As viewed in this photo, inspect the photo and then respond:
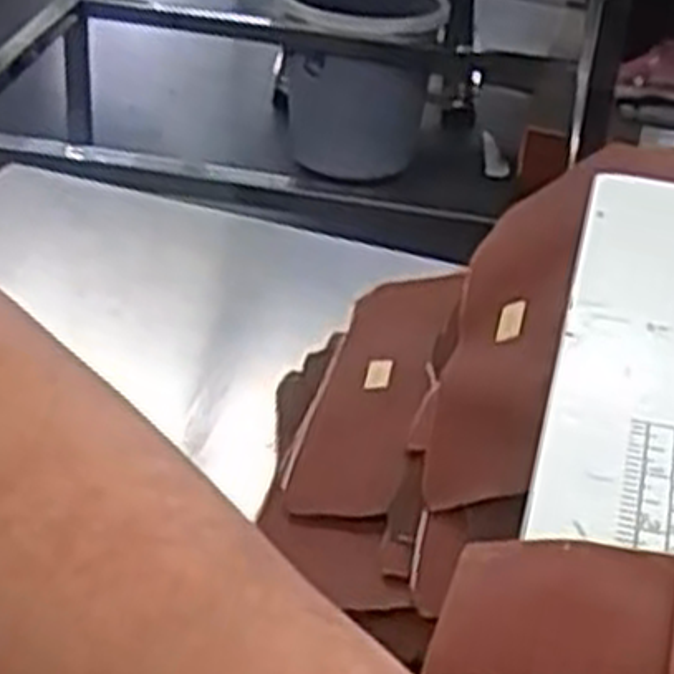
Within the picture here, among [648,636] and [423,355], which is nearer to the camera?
[648,636]

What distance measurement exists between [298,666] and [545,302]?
1.695 ft

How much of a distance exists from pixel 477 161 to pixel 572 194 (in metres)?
1.471

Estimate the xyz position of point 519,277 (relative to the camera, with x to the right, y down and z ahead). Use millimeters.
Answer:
(110, -36, 776)

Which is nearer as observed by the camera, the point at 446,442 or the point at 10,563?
the point at 10,563

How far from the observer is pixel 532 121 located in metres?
2.110

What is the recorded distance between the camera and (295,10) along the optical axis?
1935 millimetres

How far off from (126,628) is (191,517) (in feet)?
0.100

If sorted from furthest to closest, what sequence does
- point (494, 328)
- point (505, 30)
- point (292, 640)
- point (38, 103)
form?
point (505, 30) → point (38, 103) → point (494, 328) → point (292, 640)

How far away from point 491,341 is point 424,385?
0.064 m

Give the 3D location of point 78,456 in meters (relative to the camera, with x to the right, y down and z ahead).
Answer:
(-0.058, 0.026, 0.301)

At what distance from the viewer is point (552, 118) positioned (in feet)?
6.840

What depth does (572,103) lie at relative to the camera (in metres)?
2.036

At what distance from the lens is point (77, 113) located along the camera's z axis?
2112 millimetres

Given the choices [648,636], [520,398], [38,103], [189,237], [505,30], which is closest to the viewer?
[648,636]

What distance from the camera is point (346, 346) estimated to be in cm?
88.5

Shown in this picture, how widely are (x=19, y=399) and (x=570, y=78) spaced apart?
5.797 feet

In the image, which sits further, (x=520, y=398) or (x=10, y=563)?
(x=520, y=398)

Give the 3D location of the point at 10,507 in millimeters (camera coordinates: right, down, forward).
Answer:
(-70, 36, 290)

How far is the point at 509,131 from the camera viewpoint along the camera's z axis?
2186 millimetres

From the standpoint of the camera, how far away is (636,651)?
0.330 m

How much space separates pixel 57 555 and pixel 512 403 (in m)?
0.446

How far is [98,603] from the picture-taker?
0.274 metres
